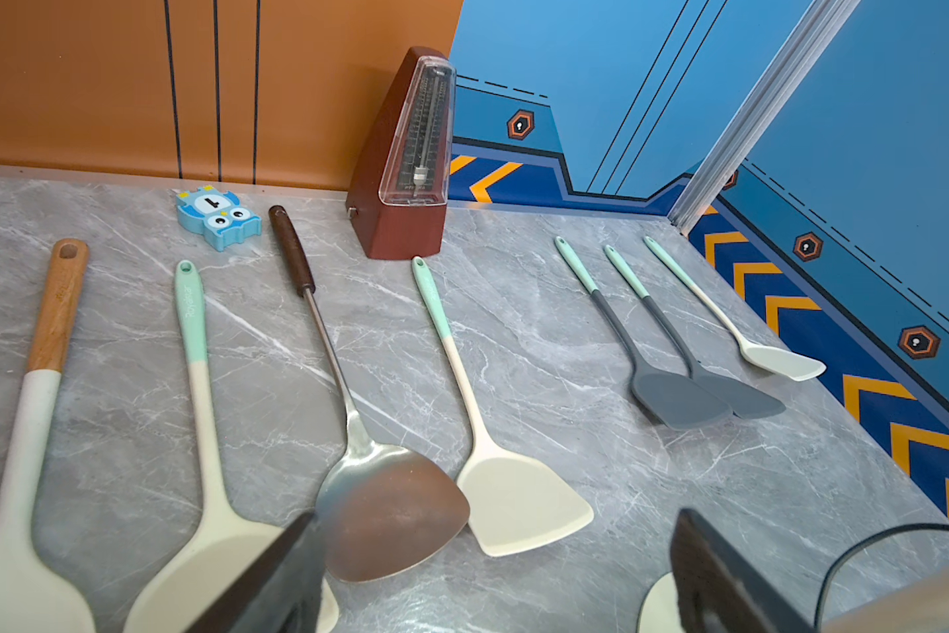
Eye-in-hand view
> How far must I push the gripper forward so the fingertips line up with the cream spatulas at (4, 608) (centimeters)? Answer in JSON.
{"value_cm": 6.3}
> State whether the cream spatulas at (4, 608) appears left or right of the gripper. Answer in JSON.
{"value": "left"}
